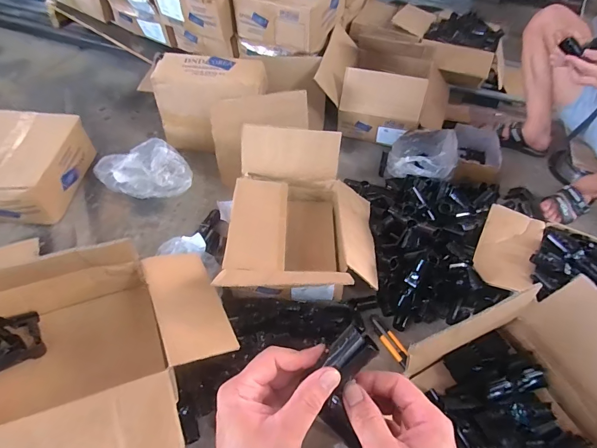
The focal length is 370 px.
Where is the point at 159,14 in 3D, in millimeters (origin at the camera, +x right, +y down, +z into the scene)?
(-506, -764, 1347)

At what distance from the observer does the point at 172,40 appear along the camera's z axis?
1.453 m

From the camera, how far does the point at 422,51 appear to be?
1.329 meters

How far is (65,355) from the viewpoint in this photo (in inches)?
28.05

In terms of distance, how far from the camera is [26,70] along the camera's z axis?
1531mm

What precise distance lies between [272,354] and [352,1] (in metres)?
1.528

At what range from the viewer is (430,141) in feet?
4.093

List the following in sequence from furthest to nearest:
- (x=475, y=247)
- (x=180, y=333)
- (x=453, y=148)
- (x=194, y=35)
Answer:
(x=194, y=35), (x=453, y=148), (x=475, y=247), (x=180, y=333)

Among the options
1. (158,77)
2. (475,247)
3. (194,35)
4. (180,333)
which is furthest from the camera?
(194,35)

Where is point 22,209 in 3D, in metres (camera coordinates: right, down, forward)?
(-0.705, -0.037, 0.943)

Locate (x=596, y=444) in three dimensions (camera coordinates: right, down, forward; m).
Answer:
(0.550, 0.408, 0.683)

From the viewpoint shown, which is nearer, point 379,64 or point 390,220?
point 390,220

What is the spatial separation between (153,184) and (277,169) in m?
0.379

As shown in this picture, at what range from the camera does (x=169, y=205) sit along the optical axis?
1095mm

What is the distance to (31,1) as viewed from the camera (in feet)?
6.544

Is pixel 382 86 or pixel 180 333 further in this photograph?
pixel 382 86

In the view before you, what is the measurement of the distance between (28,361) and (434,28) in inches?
69.88

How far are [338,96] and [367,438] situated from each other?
3.900 feet

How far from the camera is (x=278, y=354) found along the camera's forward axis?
1.050 ft

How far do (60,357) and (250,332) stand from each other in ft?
1.202

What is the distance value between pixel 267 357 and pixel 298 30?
3.712ft

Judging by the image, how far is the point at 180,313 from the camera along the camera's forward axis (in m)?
0.729

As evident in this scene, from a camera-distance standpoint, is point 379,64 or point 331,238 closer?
point 331,238
